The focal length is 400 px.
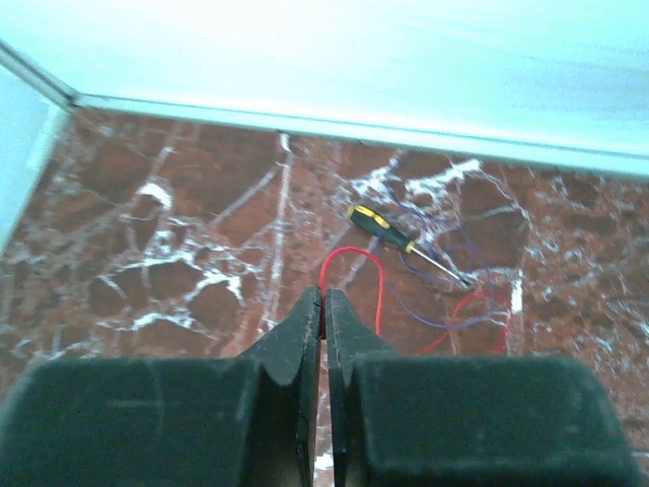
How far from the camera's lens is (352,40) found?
1.283 ft

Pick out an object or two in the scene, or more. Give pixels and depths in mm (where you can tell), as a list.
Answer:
- red strand [355,251]
- screwdriver [390,231]: 453 mm

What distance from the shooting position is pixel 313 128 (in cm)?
53.7

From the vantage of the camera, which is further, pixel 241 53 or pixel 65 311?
pixel 65 311

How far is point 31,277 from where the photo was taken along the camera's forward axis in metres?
0.583

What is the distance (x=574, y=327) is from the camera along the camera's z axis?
1.304 feet

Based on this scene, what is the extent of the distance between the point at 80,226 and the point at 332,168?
387 millimetres

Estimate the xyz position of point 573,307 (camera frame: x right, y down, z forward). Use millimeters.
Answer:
(251, 63, 402)

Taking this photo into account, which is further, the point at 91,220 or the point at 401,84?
the point at 91,220

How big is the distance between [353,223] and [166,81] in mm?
344

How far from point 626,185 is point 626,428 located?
0.807 ft

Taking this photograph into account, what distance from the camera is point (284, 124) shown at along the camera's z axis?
55.0cm

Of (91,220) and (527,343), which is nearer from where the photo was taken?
(527,343)

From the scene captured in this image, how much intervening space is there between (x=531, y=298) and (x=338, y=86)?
321mm

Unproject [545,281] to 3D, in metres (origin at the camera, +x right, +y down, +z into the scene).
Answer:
(0.229, 0.037, 0.416)

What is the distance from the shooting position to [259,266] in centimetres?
50.0

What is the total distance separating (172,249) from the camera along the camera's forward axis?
0.538m

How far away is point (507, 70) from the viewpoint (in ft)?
1.220
